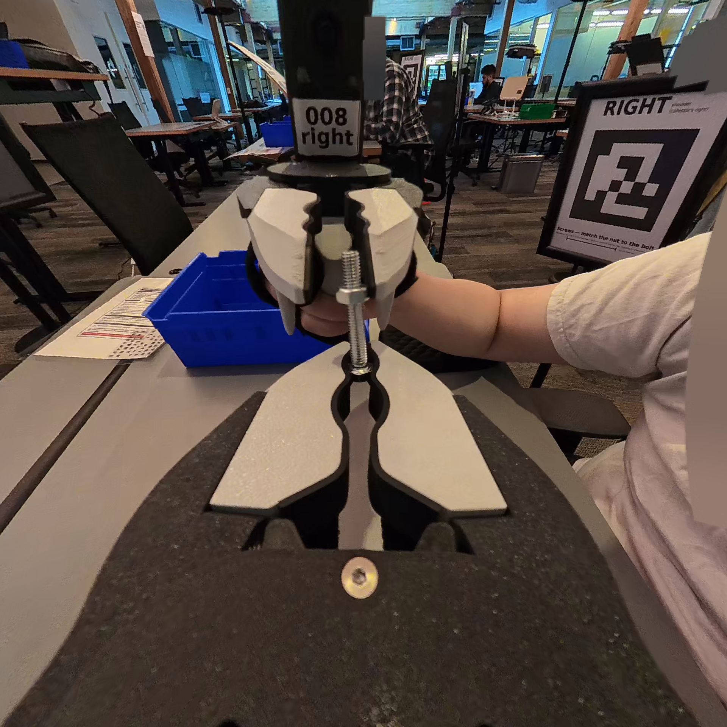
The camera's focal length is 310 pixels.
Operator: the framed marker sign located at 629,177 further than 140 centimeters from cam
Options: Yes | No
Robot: No
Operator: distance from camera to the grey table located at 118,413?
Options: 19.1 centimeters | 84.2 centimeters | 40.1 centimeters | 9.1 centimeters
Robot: 40.1 centimeters
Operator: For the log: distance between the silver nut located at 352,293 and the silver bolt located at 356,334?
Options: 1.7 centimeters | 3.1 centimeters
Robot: 1.7 centimeters
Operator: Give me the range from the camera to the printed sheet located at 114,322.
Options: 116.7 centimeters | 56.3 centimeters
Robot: 56.3 centimeters
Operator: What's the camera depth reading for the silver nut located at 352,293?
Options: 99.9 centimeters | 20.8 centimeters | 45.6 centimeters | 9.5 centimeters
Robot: 9.5 centimeters
